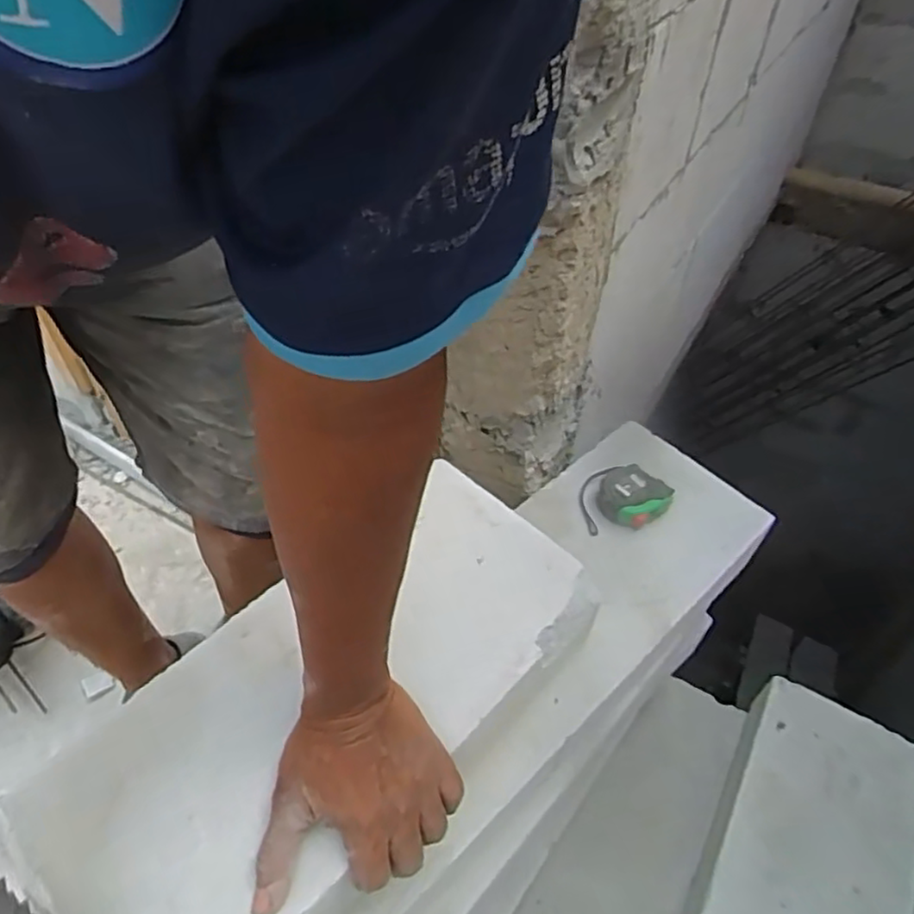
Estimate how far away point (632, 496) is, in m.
0.694
